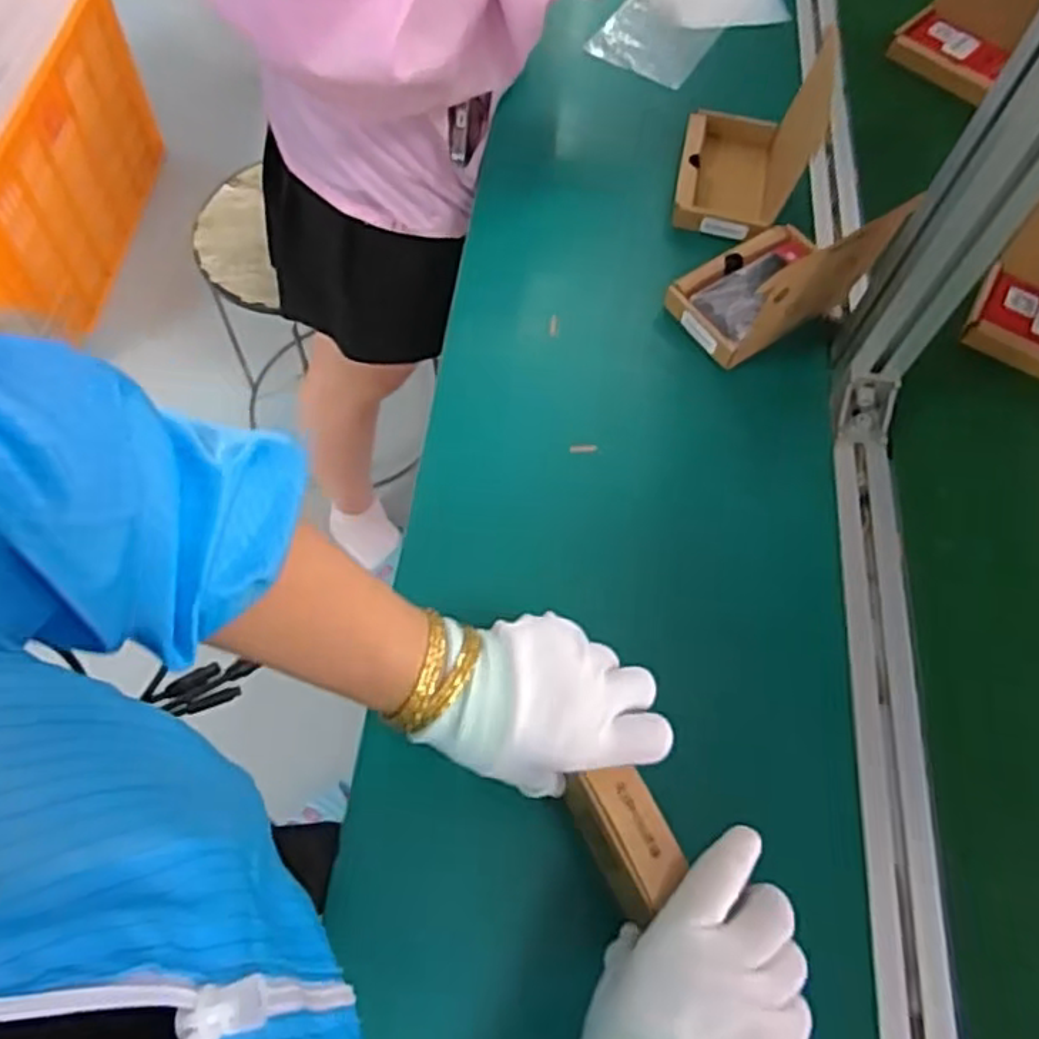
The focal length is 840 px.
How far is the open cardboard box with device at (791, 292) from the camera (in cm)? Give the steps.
Edges: (684, 330), (920, 198)
Real span ≈ 20.6 cm
Apparent span = √((920 − 684)² + (330 − 198)²) = 270 px
Distance from the camera = focal length × real span ÷ apparent span = 840 × 20.6 ÷ 270 = 64.1 cm
